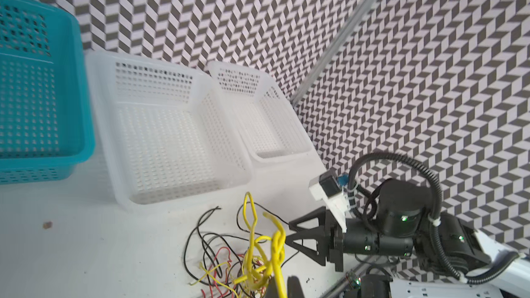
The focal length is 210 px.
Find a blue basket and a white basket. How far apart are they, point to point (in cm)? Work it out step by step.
Blue basket: pixel (30, 129), depth ≈ 38.4 cm
White basket: pixel (176, 155), depth ≈ 52.8 cm
Difference in the image plane ≈ 20.4 cm
Depth difference = 52.8 - 38.4 = 14.4 cm
Straight-line distance = √(difference in the image plane² + depth difference²) = √(20.4² + 14.4²) = 25.0 cm
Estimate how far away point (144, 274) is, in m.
0.37
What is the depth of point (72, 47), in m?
0.39
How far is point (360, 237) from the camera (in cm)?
31.7
